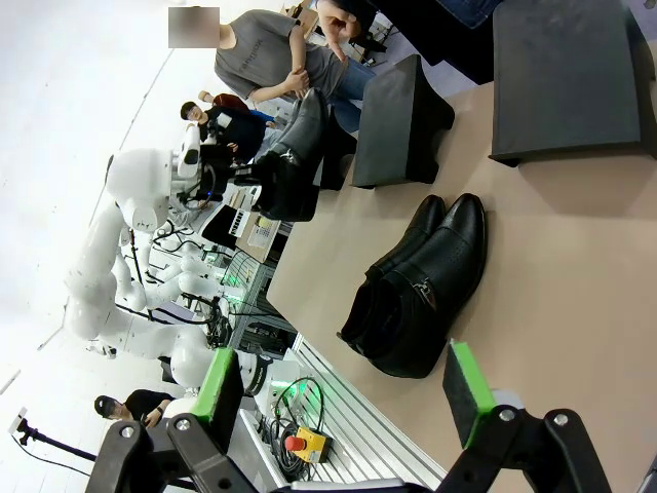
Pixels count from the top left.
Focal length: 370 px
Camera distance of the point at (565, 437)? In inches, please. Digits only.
3

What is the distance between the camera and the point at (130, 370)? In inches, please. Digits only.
130

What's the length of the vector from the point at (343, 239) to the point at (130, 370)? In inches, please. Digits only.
134

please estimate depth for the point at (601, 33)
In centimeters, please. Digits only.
27

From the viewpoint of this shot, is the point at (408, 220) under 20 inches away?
No

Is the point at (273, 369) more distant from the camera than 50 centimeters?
Yes

